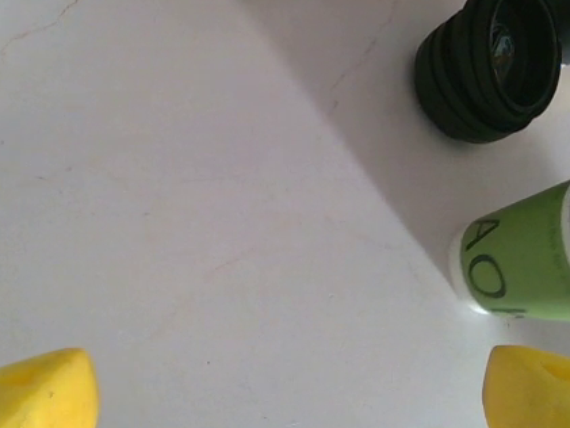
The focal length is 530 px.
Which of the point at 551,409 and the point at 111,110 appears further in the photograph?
the point at 111,110

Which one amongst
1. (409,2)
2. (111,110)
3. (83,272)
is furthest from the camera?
(409,2)

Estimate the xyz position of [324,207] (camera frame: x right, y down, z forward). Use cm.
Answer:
(2.3, -0.4, 31.7)

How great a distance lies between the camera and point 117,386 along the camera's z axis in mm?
244

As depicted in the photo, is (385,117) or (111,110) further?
(385,117)

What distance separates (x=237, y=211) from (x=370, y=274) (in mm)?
90

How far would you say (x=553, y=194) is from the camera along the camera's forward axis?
0.277 m

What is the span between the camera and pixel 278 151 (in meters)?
0.311

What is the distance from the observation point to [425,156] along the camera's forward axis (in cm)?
36.4

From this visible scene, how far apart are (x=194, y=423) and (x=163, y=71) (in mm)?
181

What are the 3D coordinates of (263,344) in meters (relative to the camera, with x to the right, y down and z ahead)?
(-0.011, 0.067, 0.281)

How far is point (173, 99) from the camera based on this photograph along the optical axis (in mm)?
287

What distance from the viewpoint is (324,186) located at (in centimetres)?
32.0

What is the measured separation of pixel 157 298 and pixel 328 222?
109 millimetres

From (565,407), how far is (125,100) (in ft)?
0.823

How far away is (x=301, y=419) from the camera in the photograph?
0.282 m

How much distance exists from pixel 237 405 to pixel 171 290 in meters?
0.065

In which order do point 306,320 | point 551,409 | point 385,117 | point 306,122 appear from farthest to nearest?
point 385,117 → point 306,122 → point 306,320 → point 551,409

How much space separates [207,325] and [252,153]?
98mm

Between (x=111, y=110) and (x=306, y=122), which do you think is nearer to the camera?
(x=111, y=110)

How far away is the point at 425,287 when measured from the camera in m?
0.338

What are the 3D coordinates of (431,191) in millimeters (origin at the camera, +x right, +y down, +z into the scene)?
(98, -15, 359)

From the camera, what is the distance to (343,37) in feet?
1.163
